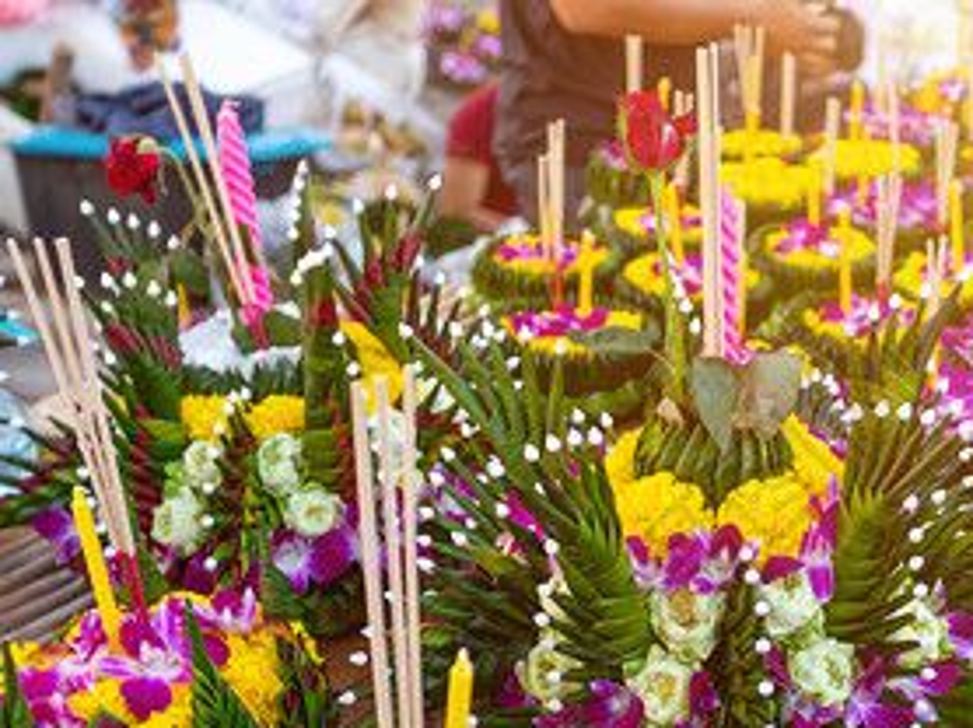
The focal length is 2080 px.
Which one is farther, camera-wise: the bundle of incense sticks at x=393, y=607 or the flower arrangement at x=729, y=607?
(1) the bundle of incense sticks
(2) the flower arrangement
2
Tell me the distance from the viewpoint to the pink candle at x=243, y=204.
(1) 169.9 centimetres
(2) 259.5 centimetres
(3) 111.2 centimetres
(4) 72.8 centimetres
3
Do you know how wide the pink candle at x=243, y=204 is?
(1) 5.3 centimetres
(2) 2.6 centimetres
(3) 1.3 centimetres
3
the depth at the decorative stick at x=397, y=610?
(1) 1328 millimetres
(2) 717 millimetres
2
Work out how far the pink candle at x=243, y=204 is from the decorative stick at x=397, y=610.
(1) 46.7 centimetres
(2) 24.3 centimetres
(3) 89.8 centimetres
1
